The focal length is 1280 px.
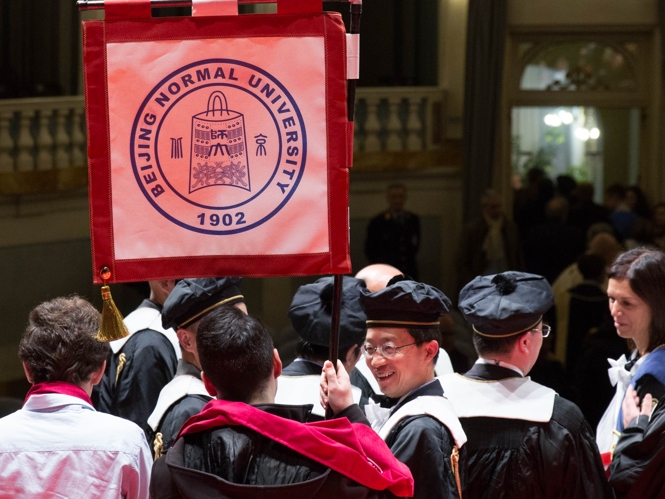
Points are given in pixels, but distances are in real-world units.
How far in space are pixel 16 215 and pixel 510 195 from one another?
5.20 meters

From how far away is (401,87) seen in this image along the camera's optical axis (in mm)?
12721

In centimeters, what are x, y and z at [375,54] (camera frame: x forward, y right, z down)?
(1515, 51, -232)

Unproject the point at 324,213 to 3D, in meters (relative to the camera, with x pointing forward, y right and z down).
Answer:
(3.24, -0.02, -0.09)

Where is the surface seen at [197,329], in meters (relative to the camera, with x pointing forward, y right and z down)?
(2.97, -0.31, 0.19)

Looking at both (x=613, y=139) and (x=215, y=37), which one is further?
(x=613, y=139)

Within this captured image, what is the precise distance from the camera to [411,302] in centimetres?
351

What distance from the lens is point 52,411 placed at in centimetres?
305

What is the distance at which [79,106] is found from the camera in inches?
442

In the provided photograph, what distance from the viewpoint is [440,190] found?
13.0 m

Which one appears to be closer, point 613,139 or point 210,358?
point 210,358

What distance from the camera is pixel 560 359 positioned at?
7823 millimetres

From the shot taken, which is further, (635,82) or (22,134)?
(635,82)

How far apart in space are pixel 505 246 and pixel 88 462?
8391mm

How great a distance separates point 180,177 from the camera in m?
3.24

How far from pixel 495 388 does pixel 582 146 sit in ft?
37.2

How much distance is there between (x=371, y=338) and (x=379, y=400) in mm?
761

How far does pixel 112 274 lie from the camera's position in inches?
128

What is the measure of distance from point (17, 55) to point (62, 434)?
11657mm

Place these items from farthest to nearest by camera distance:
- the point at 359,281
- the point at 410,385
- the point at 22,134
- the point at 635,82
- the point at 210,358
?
1. the point at 635,82
2. the point at 22,134
3. the point at 359,281
4. the point at 410,385
5. the point at 210,358

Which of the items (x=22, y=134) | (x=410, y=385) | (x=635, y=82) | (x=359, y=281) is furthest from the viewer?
(x=635, y=82)

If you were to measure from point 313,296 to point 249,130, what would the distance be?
0.81m

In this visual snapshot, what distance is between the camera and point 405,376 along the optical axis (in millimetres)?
3554
